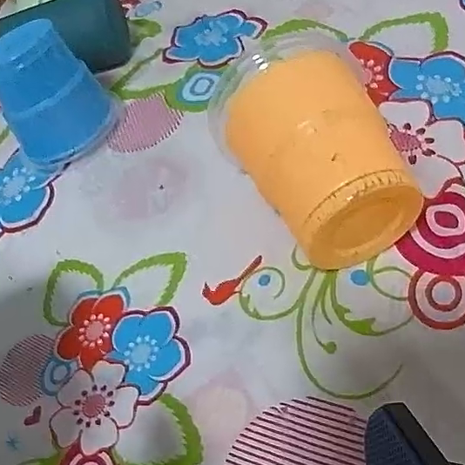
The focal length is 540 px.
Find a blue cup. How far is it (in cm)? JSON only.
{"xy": [59, 113], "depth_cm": 30.6}
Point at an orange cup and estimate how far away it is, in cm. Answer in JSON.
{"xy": [301, 124], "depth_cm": 19.5}
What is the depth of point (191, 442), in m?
0.20
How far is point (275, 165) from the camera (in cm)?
20.3
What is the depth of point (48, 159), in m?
0.33
